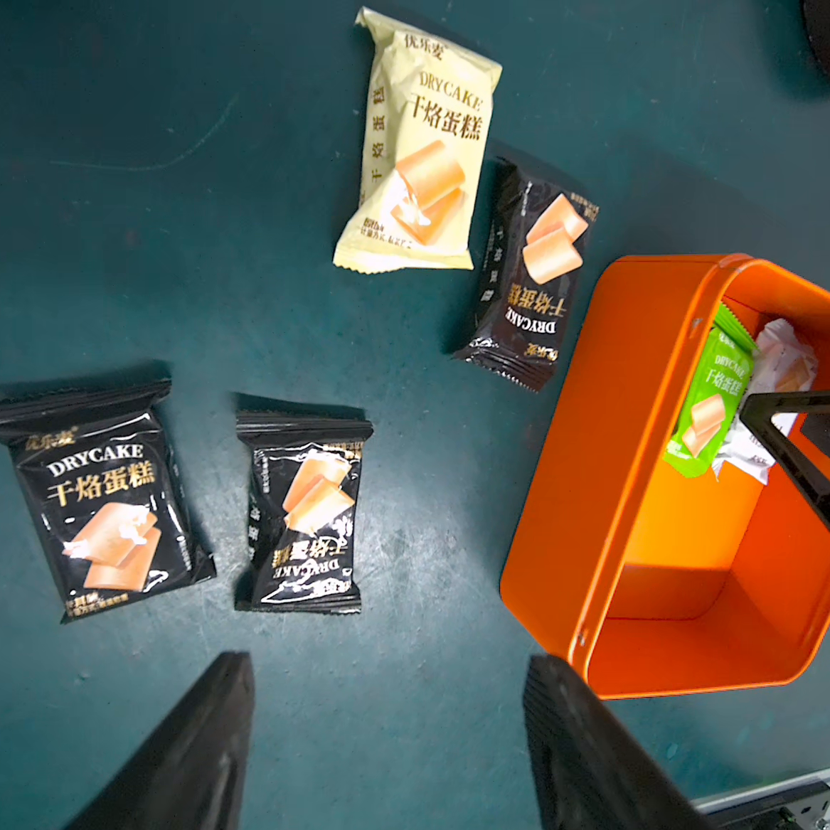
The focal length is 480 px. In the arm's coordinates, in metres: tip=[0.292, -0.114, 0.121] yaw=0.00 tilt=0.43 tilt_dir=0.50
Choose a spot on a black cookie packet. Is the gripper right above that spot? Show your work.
Black cookie packet: at (306, 449)
Spot straight below the gripper: (300, 494)
Error right in the picture ~ 0.004 m
Error up in the picture ~ 0.015 m
Picture right, in the arm's axes = (cos(yaw), sin(yaw)) = (cos(0.00), sin(0.00)) = (1.000, 0.000)
Picture up, in the arm's axes = (-sin(yaw), cos(yaw)) = (0.000, 1.000)
Move = error right * picture right + error up * picture up = 0.004 * (1.000, 0.000) + 0.015 * (0.000, 1.000) = (0.004, 0.015) m
New position = tip + move = (0.292, -0.114) + (0.004, 0.015) = (0.296, -0.099) m
Distance to move = sqrt(0.004**2 + 0.015**2) = 0.016 m
Lined up (within 0.02 m)? 0.016 < 0.02, so yes
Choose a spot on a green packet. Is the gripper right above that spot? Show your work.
Green packet: at (728, 350)
Spot straight below the gripper: (300, 494)
Error right in the picture ~ 0.222 m
Error up in the picture ~ 0.038 m
Picture right, in the arm's axes = (cos(yaw), sin(yaw)) = (cos(0.00), sin(0.00)) = (1.000, 0.000)
Picture up, in the arm's axes = (-sin(yaw), cos(yaw)) = (0.000, 1.000)
Move = error right * picture right + error up * picture up = 0.222 * (1.000, 0.000) + 0.038 * (0.000, 1.000) = (0.222, 0.038) m
New position = tip + move = (0.292, -0.114) + (0.222, 0.038) = (0.514, -0.076) m
Distance to move = sqrt(0.222**2 + 0.038**2) = 0.225 m
Lined up (within 0.02 m)? 0.225 >= 0.02, so no
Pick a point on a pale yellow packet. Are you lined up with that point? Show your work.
Pale yellow packet: at (429, 99)
Spot straight below the gripper: (300, 494)
Error right in the picture ~ 0.050 m
Error up in the picture ~ 0.127 m
Picture right, in the arm's axes = (cos(yaw), sin(yaw)) = (cos(0.00), sin(0.00)) = (1.000, 0.000)
Picture up, in the arm's axes = (-sin(yaw), cos(yaw)) = (0.000, 1.000)
Move = error right * picture right + error up * picture up = 0.050 * (1.000, 0.000) + 0.127 * (0.000, 1.000) = (0.050, 0.127) m
New position = tip + move = (0.292, -0.114) + (0.050, 0.127) = (0.342, 0.013) m
Distance to move = sqrt(0.050**2 + 0.127**2) = 0.136 m
Lined up (within 0.02 m)? 0.136 >= 0.02, so no
